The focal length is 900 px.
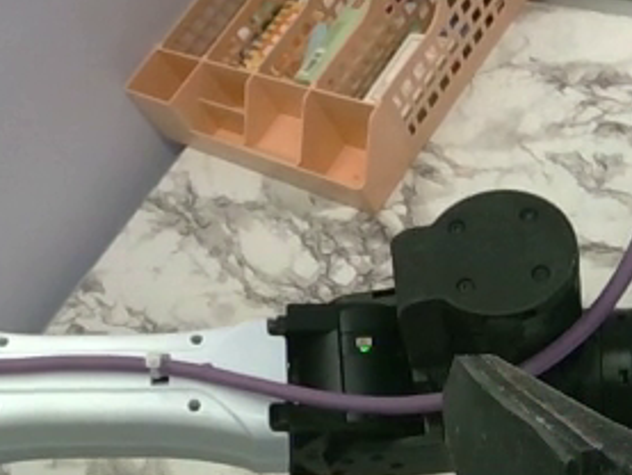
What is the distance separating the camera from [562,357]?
0.352 metres

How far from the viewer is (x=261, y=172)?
95.1 centimetres

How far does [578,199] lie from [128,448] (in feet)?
1.620

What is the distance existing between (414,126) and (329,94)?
87mm

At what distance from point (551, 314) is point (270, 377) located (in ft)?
0.420

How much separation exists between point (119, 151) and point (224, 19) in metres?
0.201

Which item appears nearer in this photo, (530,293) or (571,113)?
(530,293)

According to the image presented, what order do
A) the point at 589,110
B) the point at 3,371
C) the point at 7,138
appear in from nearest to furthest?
the point at 3,371 < the point at 589,110 < the point at 7,138

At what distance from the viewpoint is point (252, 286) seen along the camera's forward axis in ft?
2.877

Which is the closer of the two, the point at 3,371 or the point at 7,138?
the point at 3,371

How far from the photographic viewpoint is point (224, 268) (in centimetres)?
90.5

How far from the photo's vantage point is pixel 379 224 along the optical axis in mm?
854

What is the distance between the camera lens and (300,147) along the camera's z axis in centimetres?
91.6

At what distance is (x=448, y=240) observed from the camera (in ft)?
1.154

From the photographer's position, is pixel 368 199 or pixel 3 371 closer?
pixel 3 371

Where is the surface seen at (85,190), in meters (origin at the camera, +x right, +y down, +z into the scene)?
(-0.262, -0.053, 1.000)

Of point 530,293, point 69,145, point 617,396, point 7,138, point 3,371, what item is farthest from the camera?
point 69,145

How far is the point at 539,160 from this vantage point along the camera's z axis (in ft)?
2.686

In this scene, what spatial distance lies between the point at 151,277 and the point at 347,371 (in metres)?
0.573

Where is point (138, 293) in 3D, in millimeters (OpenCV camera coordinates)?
(-189, 59, 937)

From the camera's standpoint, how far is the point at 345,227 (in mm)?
869

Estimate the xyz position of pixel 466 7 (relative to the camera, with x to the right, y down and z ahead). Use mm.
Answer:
(139, -214, 865)

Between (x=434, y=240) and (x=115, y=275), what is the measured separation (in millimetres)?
669
